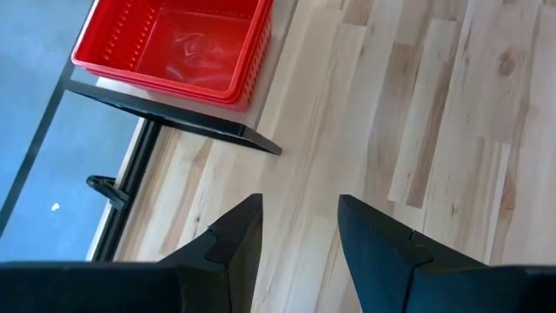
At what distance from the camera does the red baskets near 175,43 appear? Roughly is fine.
It's roughly 12 inches from the lens.

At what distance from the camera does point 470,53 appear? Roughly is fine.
It's roughly 16 inches from the lens.

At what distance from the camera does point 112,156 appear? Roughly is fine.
It's roughly 57 inches from the lens.

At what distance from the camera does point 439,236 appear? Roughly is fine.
It's roughly 14 inches from the lens.

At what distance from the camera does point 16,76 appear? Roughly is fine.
It's roughly 66 inches from the lens.

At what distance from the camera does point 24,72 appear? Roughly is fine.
It's roughly 65 inches from the lens.

